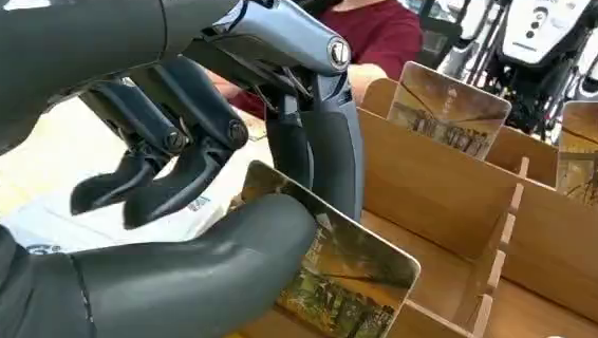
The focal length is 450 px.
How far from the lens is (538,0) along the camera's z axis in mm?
1654

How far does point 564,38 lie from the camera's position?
5.344 ft

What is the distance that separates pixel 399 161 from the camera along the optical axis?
9.05 inches

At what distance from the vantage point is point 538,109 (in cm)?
175.0

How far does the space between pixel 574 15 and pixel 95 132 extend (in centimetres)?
177.4

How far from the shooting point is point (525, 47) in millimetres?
1678

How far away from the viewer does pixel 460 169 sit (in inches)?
8.58

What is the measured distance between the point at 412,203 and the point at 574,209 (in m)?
0.073

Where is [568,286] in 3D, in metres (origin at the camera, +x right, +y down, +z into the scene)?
(0.127, 0.055, 0.210)

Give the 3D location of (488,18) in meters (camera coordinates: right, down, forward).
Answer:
(0.783, -0.623, 1.826)

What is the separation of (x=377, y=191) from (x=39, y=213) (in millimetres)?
164

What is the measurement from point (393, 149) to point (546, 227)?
0.080m

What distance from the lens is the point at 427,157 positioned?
0.733 feet

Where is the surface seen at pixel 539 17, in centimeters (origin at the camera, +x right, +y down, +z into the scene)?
(90.4, -57.1, 165.4)

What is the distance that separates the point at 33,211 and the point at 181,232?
6.8 cm

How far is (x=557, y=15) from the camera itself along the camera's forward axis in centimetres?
162.9

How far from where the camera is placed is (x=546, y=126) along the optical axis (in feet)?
5.752
